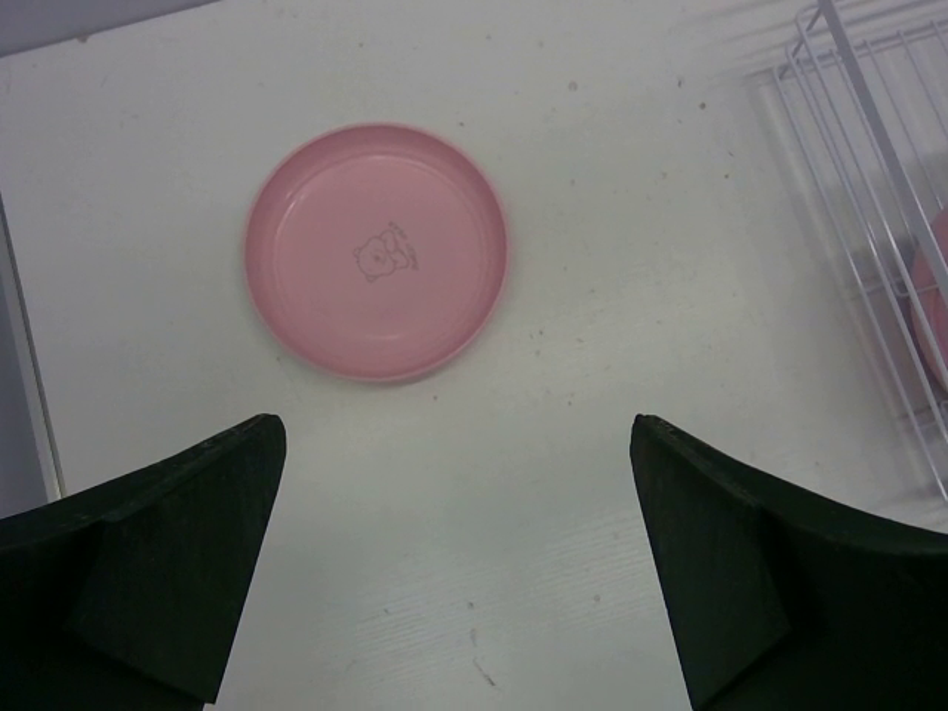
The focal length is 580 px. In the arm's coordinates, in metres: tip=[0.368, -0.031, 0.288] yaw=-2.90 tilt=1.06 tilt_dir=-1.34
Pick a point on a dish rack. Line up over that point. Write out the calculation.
Dish rack: at (861, 82)
Where the gripper would land: (464, 451)
Error right in the image ≈ 0.257 m
Error up in the image ≈ 0.231 m
Image right, in the arm's axes = (cos(yaw), sin(yaw)) = (cos(-2.90), sin(-2.90)) = (-0.971, -0.239)
Image up, in the arm's axes = (-sin(yaw), cos(yaw)) = (0.239, -0.971)
Move = error right · image right + error up · image up = 0.257 · (-0.971, -0.239) + 0.231 · (0.239, -0.971) = (-0.194, -0.286) m
New position = tip + move = (0.368, -0.031) + (-0.194, -0.286) = (0.174, -0.317) m
Length of the move = √((-0.194)² + (-0.286)²) = 0.346 m
Lined up before the move (within 0.02 m)? 0.346 ≥ 0.02, so no
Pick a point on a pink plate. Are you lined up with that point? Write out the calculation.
Pink plate: at (376, 255)
Where the gripper would land: (464, 451)
Error right in the image ≈ -0.067 m
Error up in the image ≈ 0.148 m
Image right, in the arm's axes = (cos(yaw), sin(yaw)) = (cos(-2.90), sin(-2.90)) = (-0.971, -0.239)
Image up, in the arm's axes = (-sin(yaw), cos(yaw)) = (0.239, -0.971)
Move = error right · image right + error up · image up = -0.067 · (-0.971, -0.239) + 0.148 · (0.239, -0.971) = (0.100, -0.128) m
New position = tip + move = (0.368, -0.031) + (0.100, -0.128) = (0.468, -0.159) m
Length of the move = √(0.100² + (-0.128)²) = 0.162 m
Lined up (within 0.02 m)? 0.162 ≥ 0.02, so no
